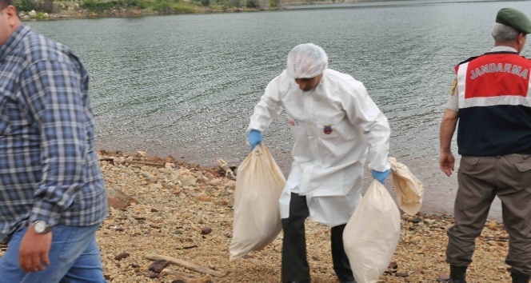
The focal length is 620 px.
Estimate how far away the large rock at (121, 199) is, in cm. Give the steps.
Opposite edges: (108, 191), (137, 203)
Actual span: about 37.6 cm
Span in the image = sqrt((137 - 108)^2 + (203 - 191)^2) = 31 px
Distance from the camera = focal length * actual span / span in the image = 620 * 37.6 / 31 = 752.0 cm
